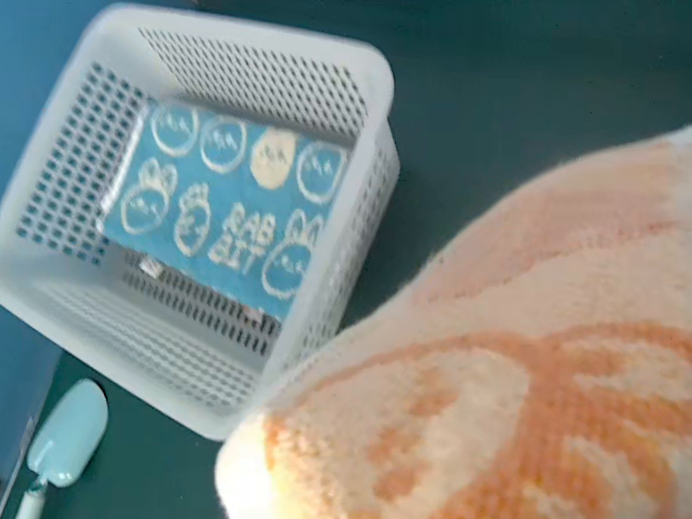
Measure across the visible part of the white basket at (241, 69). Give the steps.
Physical span ≈ 26.7 cm
Edge pixels: (117, 382), (273, 26)
Span in pixels = √((273 − 117)² + (382 − 26)²) = 389 px
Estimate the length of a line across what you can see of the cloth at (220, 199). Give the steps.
Physical span ≈ 13.2 cm
Edge pixels: (190, 276), (252, 122)
Span in pixels = √((252 − 190)² + (276 − 122)²) = 166 px
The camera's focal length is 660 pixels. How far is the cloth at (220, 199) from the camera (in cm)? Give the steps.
Depth = focal length × physical span ÷ span in pixels = 660 × 13.2 ÷ 166 = 52.5 cm
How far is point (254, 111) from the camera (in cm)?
60.4
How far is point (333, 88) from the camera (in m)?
0.491
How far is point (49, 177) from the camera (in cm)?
59.9
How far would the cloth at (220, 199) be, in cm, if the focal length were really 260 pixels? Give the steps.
Depth = focal length × physical span ÷ span in pixels = 260 × 13.2 ÷ 166 = 20.7 cm
